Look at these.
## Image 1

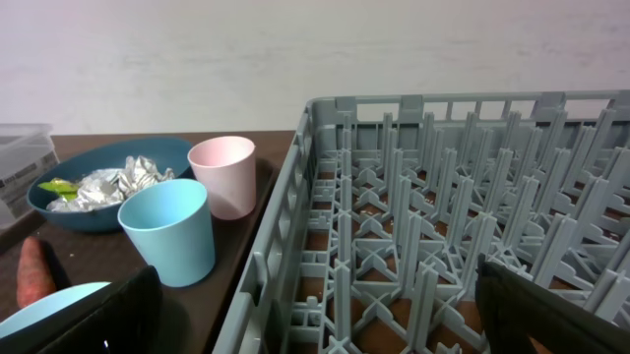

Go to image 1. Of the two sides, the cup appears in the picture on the left.
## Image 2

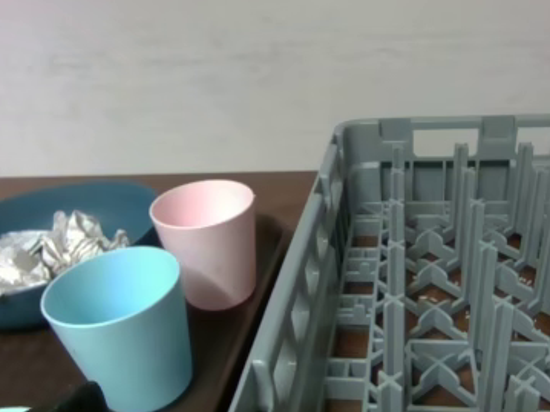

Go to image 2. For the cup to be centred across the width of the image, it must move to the right.
